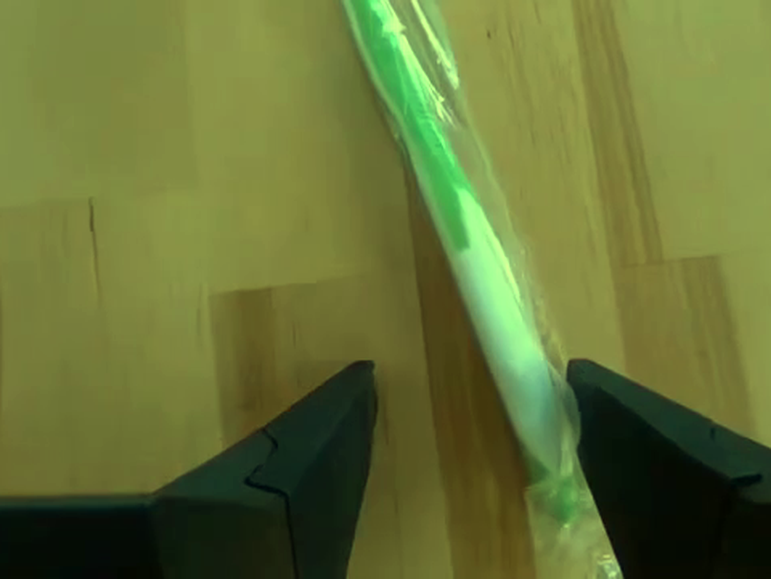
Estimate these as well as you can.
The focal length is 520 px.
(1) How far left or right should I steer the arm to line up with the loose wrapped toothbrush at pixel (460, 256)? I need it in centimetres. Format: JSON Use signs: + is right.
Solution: {"right_cm": -0.5}
